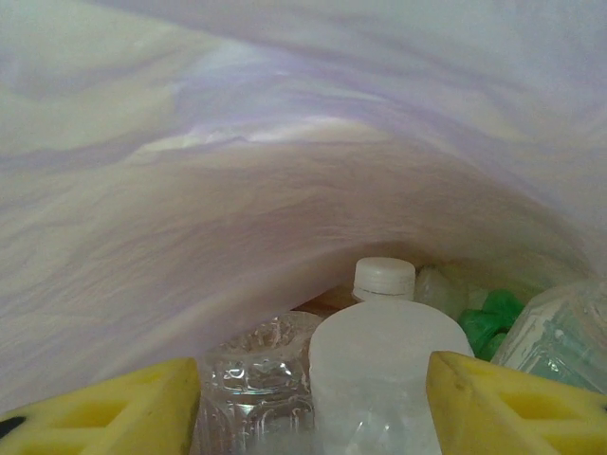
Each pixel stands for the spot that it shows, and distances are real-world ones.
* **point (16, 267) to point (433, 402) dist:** 9 cm
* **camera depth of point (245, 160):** 7 cm
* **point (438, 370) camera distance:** 9 cm
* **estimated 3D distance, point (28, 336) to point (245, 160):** 6 cm
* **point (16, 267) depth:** 6 cm
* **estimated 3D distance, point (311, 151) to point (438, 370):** 6 cm
